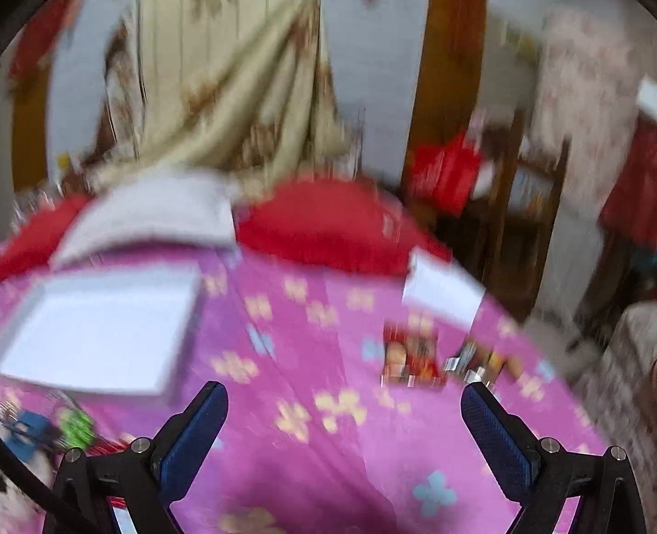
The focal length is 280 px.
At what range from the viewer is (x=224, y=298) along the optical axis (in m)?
0.367

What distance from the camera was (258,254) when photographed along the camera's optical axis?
49.0cm

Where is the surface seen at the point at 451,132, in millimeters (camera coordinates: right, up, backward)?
(574, 668, -1160)

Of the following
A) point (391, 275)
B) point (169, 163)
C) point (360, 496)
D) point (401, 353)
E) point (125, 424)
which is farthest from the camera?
point (169, 163)

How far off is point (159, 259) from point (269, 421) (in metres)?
0.392

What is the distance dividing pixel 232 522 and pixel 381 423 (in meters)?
0.156

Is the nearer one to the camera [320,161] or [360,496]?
[360,496]

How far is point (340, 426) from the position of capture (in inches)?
8.49

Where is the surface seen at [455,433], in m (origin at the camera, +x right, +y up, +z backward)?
(0.119, -0.153, -0.211)

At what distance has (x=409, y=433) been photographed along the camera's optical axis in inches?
8.39

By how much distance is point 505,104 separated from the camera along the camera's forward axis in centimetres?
113.6

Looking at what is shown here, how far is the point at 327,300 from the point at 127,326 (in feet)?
0.921

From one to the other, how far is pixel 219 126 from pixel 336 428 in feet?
3.089

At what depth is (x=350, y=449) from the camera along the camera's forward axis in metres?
0.194

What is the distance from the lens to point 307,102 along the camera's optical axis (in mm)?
906

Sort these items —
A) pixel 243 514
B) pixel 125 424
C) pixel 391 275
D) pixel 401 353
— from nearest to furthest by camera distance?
pixel 243 514 → pixel 125 424 → pixel 401 353 → pixel 391 275

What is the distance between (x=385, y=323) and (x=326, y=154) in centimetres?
84.4

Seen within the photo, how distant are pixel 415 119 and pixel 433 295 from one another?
42.54 inches

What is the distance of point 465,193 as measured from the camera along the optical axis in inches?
39.16

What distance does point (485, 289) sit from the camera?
1004 millimetres

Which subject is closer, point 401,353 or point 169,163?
point 401,353

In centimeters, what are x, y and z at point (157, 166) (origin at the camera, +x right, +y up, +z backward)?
(-61.9, 38.5, -84.6)
